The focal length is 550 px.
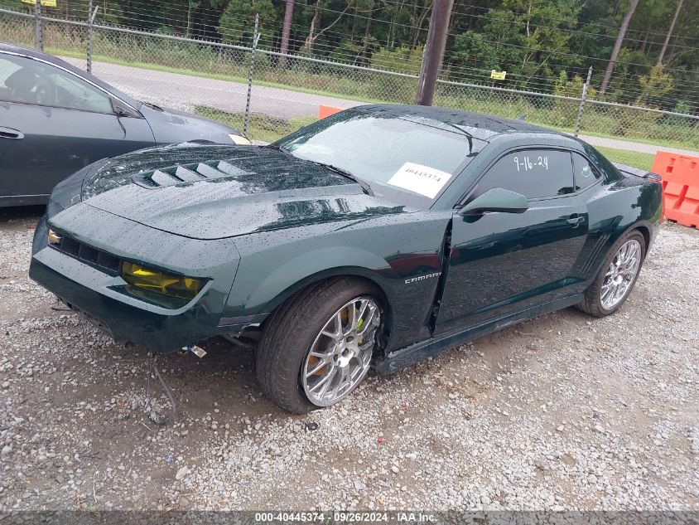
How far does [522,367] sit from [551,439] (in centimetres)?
75

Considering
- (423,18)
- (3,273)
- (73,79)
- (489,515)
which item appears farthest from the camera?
(423,18)

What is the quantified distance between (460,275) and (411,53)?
87.8 feet

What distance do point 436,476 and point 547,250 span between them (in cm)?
174

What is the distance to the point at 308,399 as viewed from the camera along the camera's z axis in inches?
108

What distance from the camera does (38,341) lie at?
308 cm

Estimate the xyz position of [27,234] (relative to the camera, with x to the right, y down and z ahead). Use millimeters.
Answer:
(-2645, -231, 4545)

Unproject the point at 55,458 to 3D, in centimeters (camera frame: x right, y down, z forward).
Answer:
(-122, 82, 231)

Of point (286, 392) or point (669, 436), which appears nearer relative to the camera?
point (286, 392)

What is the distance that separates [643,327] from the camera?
4658 millimetres

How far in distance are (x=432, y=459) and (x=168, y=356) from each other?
5.01ft

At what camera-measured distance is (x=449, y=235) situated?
2984 millimetres

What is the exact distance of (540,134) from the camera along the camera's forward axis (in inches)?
149

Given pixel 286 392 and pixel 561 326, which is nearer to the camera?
pixel 286 392

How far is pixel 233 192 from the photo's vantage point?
272 centimetres

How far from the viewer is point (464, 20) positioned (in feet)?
112

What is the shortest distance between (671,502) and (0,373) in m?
3.36

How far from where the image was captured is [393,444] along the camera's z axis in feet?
9.04

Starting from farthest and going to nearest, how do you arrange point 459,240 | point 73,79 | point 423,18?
point 423,18 → point 73,79 → point 459,240

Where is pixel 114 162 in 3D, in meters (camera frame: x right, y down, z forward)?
(-1.37, -0.58, 3.22)

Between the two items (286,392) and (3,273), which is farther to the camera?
(3,273)

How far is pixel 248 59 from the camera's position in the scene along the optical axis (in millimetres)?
19487

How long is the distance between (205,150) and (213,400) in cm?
159
